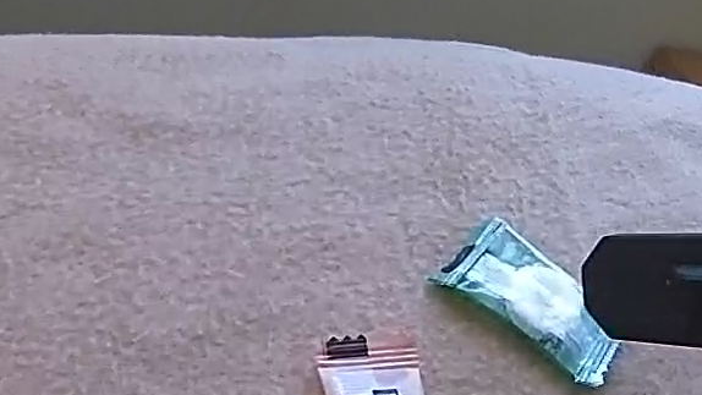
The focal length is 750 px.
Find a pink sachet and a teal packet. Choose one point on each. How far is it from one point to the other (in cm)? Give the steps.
Pink sachet: pixel (371, 374), depth ≈ 15.5 cm
Teal packet: pixel (500, 270), depth ≈ 18.0 cm
Difference across the image ≈ 3.6 cm
Depth difference = 18.0 - 15.5 = 2.5 cm
Distance = sqrt(difference across the image^2 + depth difference^2) = sqrt(3.6^2 + 2.5^2) = 4.4 cm
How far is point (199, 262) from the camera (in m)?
0.160
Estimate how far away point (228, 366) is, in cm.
14.9
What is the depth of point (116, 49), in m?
0.187
